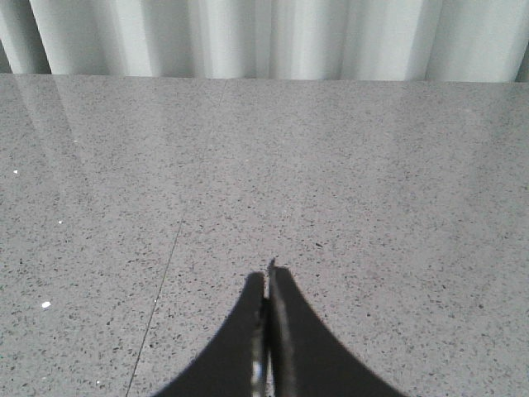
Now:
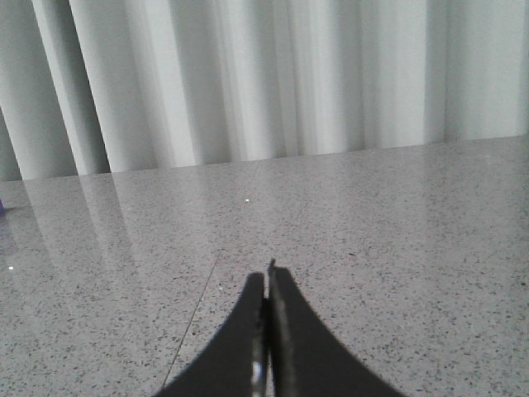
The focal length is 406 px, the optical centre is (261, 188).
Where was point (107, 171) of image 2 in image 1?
[47, 72]
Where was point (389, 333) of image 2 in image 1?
hidden
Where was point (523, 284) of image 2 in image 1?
[481, 306]
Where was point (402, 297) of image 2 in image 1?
[365, 313]
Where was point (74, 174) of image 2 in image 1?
[7, 70]
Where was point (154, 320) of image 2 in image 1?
[109, 321]
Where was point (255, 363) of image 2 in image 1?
on the gripper
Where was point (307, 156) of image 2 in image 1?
[279, 81]
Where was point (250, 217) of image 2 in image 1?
[214, 174]
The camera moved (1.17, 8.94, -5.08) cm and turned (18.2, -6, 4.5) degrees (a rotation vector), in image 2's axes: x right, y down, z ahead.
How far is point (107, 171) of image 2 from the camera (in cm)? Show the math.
Match in image 1: (47, 72)
Lens distortion: small
Without the rotation = (47, 72) rotated by (-18.2, 6, -4.5) degrees = (102, 220)
Disparity in y = 220 - 171 = 49 px
Pixels from centre = 220 - 188 = 32 px
Depth = (focal length * move down - pixels from centre * move ahead) / disparity = (406 * 8.94 - 32 * (-5.08)) / 49 = (3629.64 - (-162.56)) / 49 = 3792.2 / 49 = 77.4 cm
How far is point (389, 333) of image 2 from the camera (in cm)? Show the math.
Match in image 1: hidden, so can't triangulate
Depth by eye: about 25.7 cm
